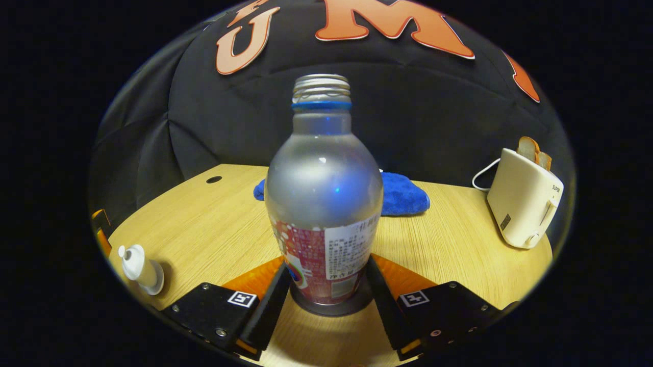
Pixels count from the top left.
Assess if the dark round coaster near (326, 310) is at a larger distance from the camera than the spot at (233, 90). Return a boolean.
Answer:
false
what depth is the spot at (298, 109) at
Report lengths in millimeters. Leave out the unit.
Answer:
69
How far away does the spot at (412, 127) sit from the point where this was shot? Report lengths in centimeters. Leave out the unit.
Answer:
26.4
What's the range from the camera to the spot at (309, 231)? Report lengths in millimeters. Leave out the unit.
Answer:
67
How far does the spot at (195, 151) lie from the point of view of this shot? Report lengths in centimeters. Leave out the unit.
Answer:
45.8
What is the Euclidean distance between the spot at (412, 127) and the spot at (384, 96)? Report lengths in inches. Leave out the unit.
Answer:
3.3
